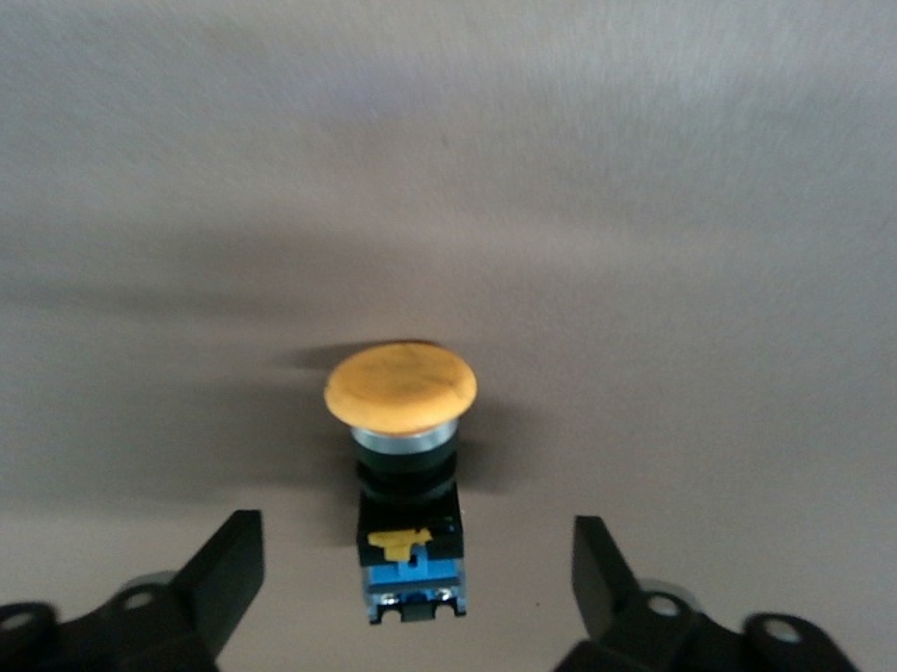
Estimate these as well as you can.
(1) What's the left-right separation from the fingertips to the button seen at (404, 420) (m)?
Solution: 0.001 m left
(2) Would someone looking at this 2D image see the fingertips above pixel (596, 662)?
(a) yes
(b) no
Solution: (a) yes
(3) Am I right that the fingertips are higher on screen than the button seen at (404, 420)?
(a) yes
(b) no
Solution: (b) no
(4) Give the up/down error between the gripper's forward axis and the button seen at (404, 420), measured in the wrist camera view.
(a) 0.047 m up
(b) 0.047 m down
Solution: (a) 0.047 m up
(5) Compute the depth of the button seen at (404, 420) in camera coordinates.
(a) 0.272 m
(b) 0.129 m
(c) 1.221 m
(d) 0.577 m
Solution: (b) 0.129 m
